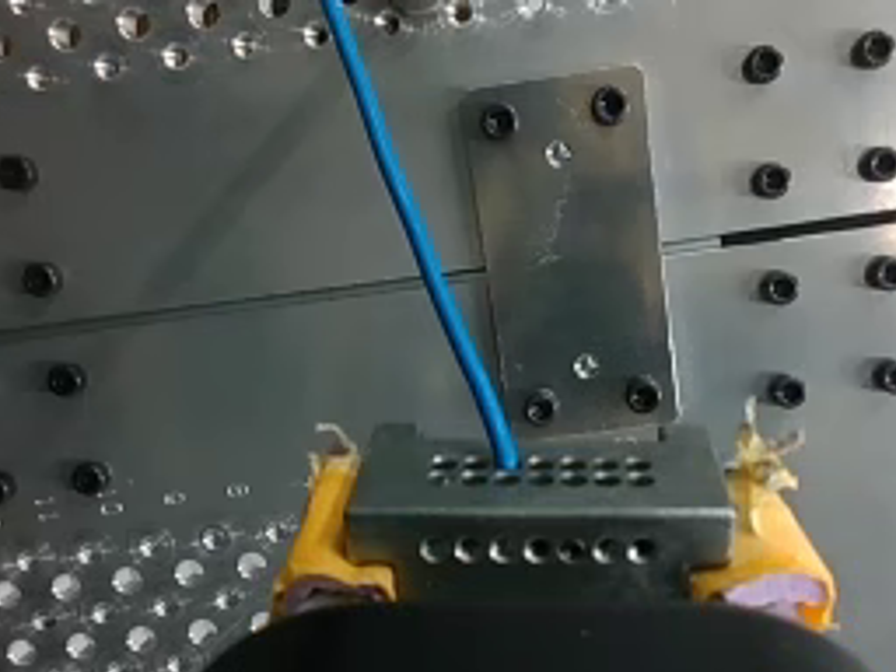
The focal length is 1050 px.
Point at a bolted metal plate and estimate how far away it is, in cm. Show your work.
Position in the image: (561, 169)
Opposite edges: (488, 266), (658, 243)
Span in the image = √((658 - 488)² + (266 - 243)²) = 172 px
Physical span ≈ 4.9 cm
Depth = focal length · physical span / span in the image = 1050 · 4.9 / 172 = 29.9 cm
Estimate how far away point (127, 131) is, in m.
0.301
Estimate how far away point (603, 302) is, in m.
0.303
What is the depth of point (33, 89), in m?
0.299
